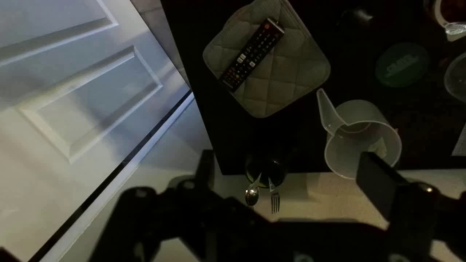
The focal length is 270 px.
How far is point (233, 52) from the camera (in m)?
0.55
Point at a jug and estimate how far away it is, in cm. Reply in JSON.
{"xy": [340, 154], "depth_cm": 55.7}
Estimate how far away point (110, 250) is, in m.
0.08
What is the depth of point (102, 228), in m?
0.77
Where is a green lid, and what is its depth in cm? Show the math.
Position in the image: (402, 64)
Edges: (402, 42), (402, 87)
Size in pixels = 87 - 42 = 45 px
Actual size ~ 8.5 cm
Distance = focal length * actual size / size in pixels = 270 * 8.5 / 45 = 51.0 cm
